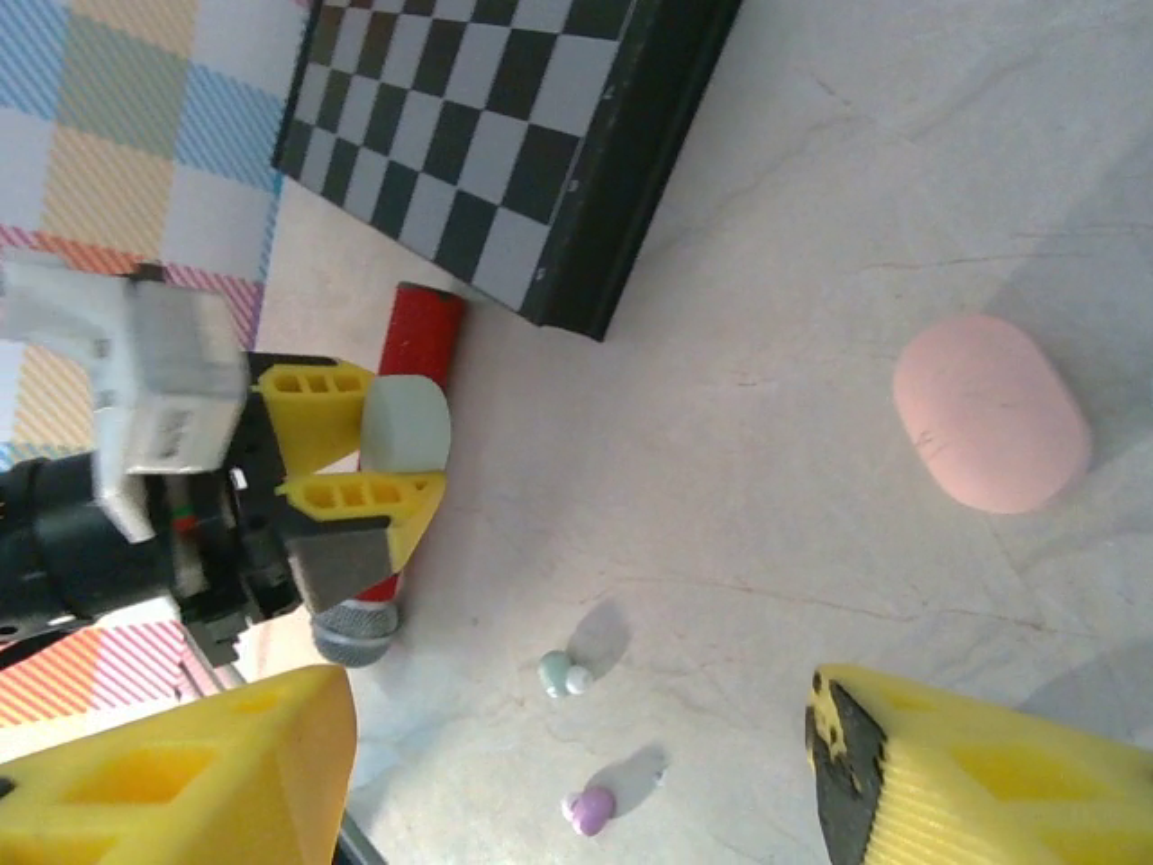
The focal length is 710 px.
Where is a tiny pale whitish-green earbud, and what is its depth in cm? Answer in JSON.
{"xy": [553, 667], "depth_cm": 32.8}
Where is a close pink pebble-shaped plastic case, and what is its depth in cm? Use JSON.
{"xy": [995, 424], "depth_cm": 19.7}
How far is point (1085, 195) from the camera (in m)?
0.206
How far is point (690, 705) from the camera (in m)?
0.288
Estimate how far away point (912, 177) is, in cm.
24.2
